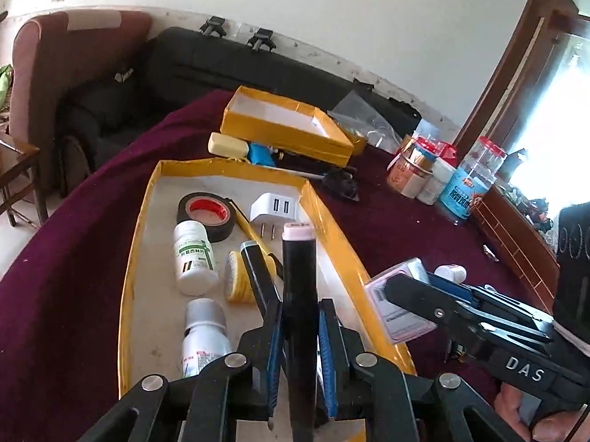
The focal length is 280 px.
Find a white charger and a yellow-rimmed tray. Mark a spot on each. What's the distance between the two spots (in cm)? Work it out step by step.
White charger: at (272, 208), depth ≈ 26.0 cm
Yellow-rimmed tray: at (153, 304), depth ≈ 17.3 cm
Gap across the image ≈ 10.9 cm
Depth gap = 26.0 - 17.3 = 8.7 cm
Distance = sqrt(gap across the image^2 + depth gap^2) = sqrt(10.9^2 + 8.7^2) = 13.9 cm
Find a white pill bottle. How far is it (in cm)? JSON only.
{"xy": [205, 344], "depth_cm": 14.7}
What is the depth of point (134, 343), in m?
0.143
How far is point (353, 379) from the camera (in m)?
0.073
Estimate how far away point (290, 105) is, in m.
0.670
